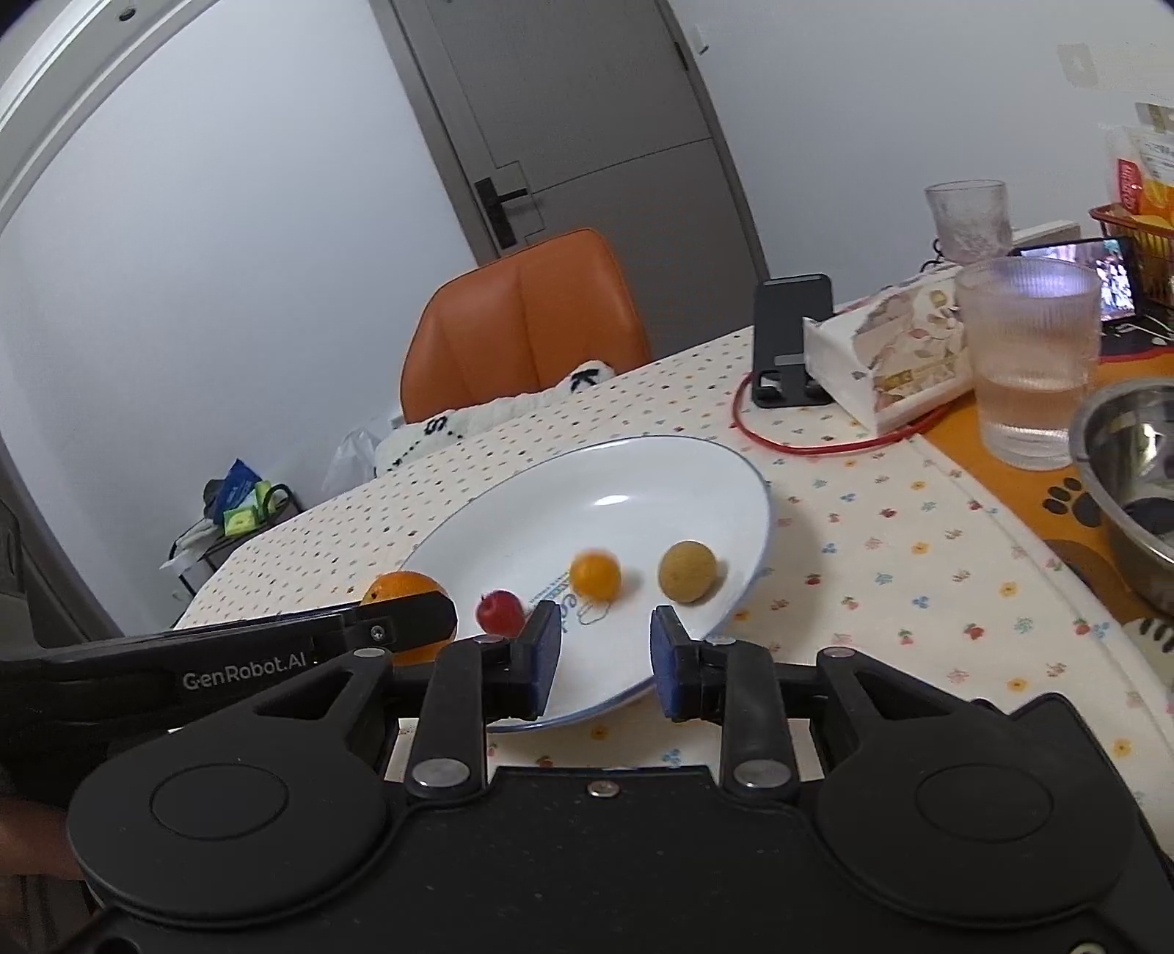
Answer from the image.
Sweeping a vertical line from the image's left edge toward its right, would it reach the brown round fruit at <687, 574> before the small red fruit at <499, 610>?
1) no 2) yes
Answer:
1
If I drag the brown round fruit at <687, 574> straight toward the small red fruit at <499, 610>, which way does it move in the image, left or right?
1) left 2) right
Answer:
1
